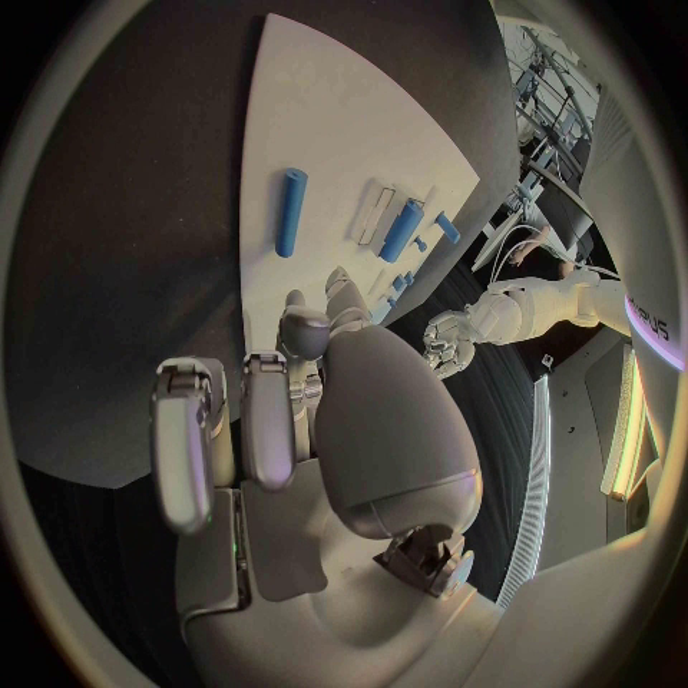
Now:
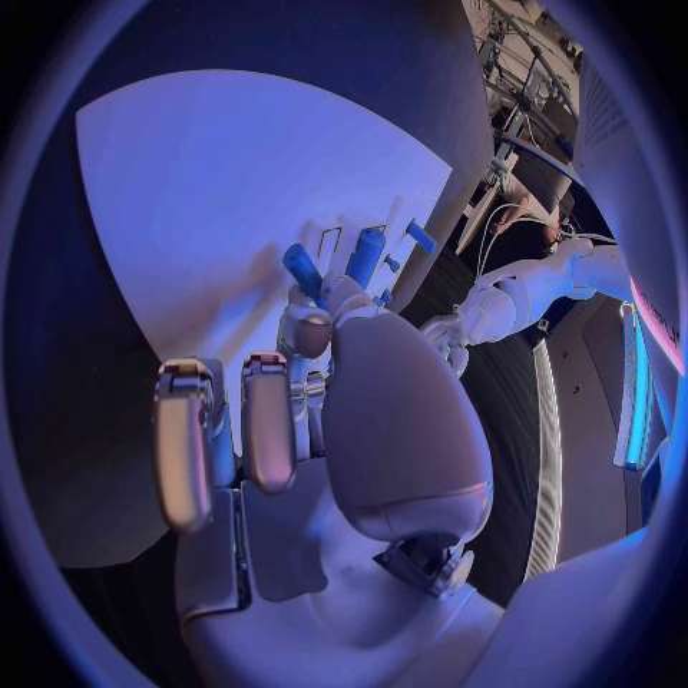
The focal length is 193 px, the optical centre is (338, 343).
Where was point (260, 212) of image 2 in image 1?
[347, 155]
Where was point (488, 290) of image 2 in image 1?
[498, 295]
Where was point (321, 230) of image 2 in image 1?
[382, 186]
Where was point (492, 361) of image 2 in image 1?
[493, 383]
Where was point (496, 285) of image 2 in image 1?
[506, 293]
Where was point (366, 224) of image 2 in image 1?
[411, 195]
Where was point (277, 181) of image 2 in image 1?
[363, 138]
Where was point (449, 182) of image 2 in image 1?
[475, 191]
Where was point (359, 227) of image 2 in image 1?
[406, 195]
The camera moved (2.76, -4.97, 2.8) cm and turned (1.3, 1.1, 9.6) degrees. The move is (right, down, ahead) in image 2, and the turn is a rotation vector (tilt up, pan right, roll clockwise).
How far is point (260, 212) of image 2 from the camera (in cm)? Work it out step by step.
Match in image 1: (347, 155)
Lens distortion: too large to triangulate
Depth ≈ 8.8 cm
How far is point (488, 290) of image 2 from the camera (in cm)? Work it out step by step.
Match in image 1: (498, 295)
Lens distortion: too large to triangulate
Depth ≈ 30.9 cm
